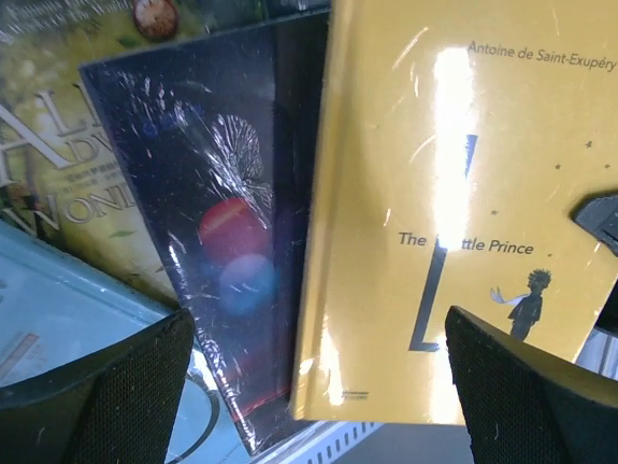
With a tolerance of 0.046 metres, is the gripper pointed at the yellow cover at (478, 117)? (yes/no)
No.
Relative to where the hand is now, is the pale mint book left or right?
left
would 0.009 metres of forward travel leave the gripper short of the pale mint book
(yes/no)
Yes.
